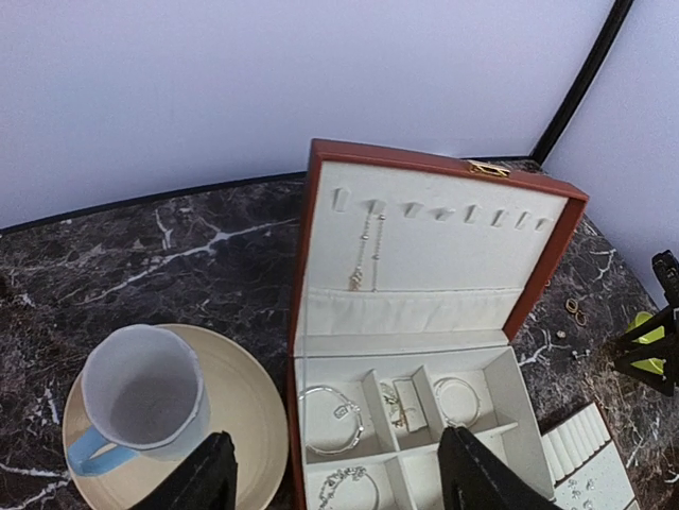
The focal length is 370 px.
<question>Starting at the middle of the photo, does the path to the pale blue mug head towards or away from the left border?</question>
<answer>towards</answer>
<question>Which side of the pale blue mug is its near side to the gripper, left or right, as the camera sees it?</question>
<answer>right</answer>
